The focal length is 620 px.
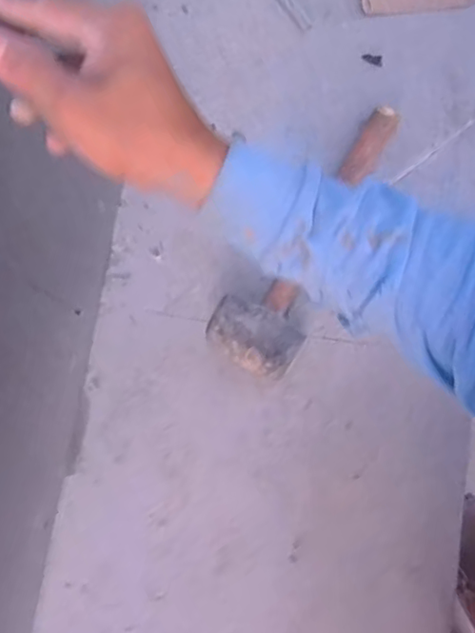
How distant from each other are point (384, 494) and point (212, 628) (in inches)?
8.64

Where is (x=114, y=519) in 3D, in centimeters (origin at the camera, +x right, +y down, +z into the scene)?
(-12.6, 21.0, 66.8)

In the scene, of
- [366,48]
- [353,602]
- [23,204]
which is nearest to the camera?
[23,204]

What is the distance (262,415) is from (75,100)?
1.419 ft

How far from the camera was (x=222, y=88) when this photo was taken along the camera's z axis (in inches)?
28.90

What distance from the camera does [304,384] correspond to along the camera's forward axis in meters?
0.668

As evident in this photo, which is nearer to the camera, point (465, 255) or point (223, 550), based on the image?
point (465, 255)

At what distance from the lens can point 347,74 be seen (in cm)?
72.6

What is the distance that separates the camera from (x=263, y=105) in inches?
28.74

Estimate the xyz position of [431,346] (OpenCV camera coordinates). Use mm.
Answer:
(117, 18, 365)

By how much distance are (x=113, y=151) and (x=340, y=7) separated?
555mm

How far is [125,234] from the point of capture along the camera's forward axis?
0.717 metres

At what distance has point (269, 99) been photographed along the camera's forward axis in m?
0.731

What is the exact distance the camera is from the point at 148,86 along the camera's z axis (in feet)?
1.019

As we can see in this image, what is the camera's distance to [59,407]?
63.9 cm

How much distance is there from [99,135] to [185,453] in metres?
0.432

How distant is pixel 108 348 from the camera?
691mm

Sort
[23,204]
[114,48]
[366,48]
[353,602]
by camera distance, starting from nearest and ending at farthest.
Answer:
[114,48] < [23,204] < [353,602] < [366,48]

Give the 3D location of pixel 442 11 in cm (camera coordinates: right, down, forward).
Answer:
(25.1, -37.4, 72.0)

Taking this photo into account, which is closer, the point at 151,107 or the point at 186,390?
the point at 151,107

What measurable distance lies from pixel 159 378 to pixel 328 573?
267 mm

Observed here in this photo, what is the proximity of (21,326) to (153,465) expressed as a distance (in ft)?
0.740

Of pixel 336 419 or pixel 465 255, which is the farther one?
pixel 336 419
